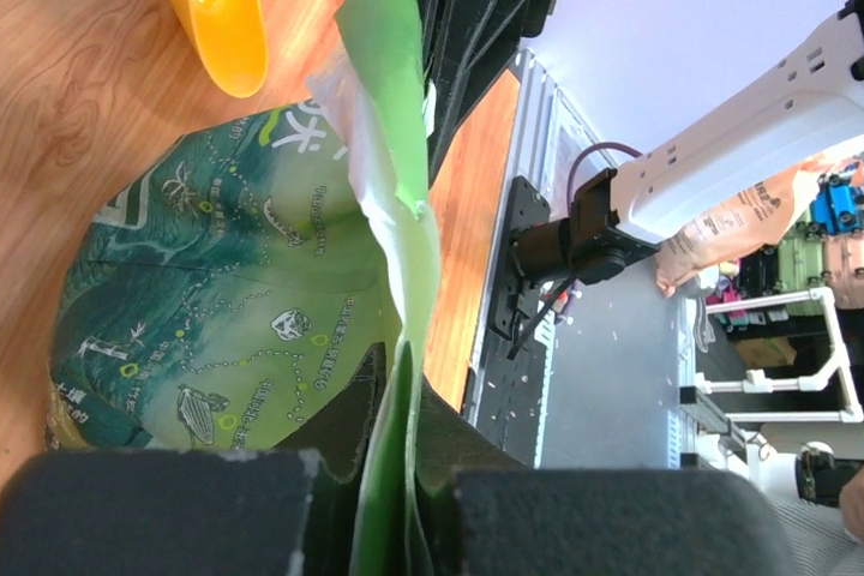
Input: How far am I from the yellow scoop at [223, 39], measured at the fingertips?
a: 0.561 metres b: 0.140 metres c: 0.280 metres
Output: c
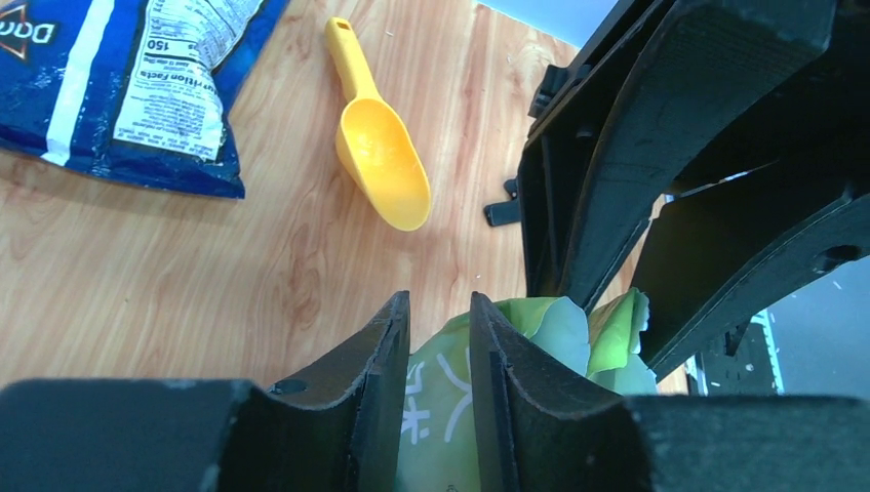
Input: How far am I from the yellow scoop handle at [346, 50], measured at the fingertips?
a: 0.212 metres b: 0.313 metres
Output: b
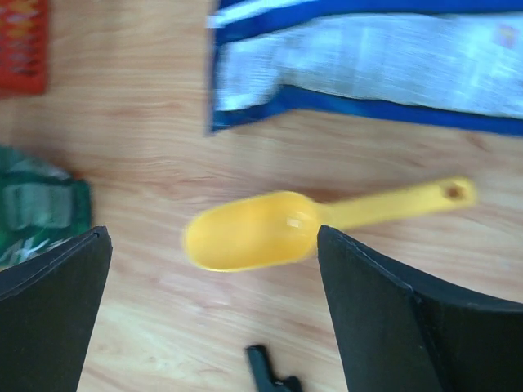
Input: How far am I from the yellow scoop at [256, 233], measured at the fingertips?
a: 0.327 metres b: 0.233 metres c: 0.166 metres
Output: c
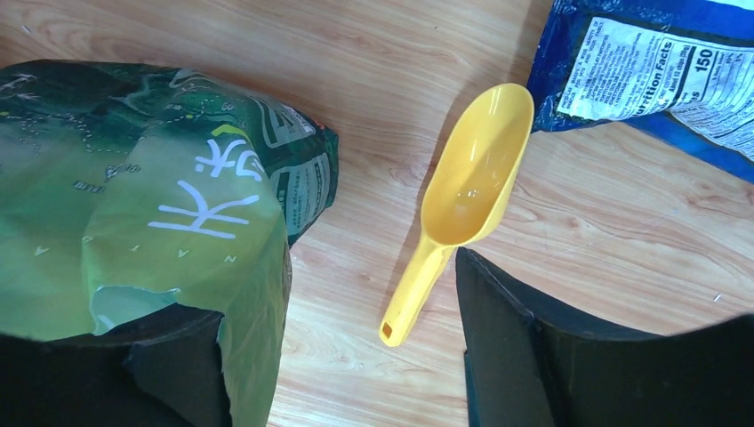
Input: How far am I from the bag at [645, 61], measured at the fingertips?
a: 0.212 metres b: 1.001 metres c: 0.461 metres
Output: a
